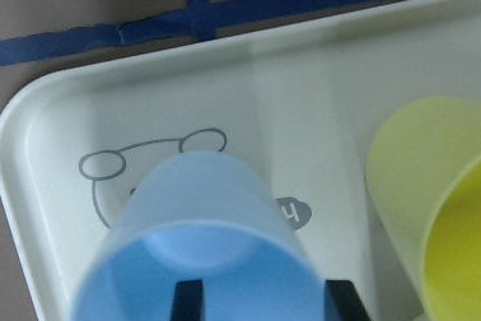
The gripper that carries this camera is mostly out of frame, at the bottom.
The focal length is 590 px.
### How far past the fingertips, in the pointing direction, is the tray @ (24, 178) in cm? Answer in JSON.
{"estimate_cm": 7}

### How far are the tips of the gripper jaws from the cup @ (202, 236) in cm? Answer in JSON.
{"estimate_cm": 8}

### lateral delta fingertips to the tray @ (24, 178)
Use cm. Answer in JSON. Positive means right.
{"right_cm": -9}

